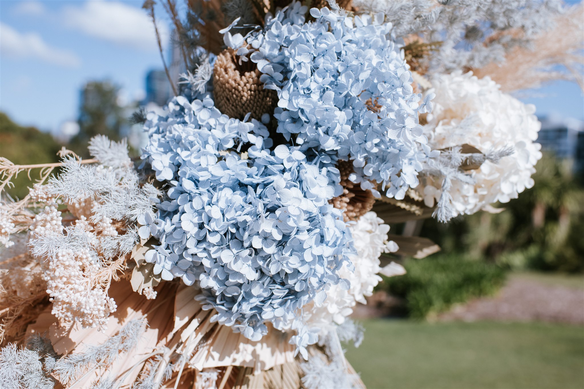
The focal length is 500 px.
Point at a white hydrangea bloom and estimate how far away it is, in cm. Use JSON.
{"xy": [483, 133], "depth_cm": 45.8}
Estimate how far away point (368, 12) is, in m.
0.427
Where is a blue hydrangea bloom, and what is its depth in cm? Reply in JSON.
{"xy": [242, 219], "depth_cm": 36.9}
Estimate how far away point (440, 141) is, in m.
0.454
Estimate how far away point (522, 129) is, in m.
0.466
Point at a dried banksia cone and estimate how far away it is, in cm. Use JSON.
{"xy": [240, 88], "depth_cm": 41.7}
